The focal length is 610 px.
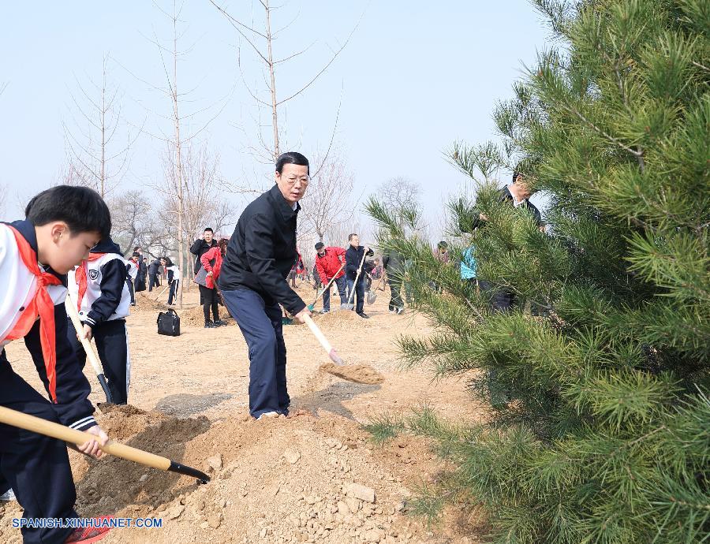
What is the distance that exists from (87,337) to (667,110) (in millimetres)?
3886

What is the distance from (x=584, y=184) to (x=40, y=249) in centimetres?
204

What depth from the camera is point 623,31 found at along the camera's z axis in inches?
64.8

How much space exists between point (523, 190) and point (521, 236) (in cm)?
33

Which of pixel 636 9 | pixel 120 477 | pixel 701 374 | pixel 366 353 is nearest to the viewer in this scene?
pixel 636 9

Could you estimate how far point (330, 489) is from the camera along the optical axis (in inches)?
116

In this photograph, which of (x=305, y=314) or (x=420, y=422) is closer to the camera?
(x=420, y=422)

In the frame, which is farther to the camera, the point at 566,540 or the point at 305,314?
the point at 305,314

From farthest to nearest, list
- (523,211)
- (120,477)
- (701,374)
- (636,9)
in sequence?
1. (120,477)
2. (523,211)
3. (701,374)
4. (636,9)

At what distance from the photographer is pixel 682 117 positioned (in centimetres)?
179

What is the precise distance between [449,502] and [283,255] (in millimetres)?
1952

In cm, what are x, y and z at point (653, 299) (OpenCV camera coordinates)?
(101, 9, 205)

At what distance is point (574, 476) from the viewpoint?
6.48ft

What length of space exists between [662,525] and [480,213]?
1.30 m

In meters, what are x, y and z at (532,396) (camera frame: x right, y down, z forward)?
(0.72, 0.51, 2.46)

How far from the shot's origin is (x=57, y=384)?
8.50 ft

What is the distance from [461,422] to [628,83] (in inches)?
91.8

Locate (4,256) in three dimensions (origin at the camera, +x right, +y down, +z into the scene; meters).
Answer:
(-1.30, -0.06, 2.25)

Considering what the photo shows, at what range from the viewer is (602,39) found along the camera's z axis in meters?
1.72

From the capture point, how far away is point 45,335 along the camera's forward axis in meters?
2.48

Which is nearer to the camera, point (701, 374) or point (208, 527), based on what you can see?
point (701, 374)

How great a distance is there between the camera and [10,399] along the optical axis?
238 cm

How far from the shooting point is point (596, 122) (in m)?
1.79
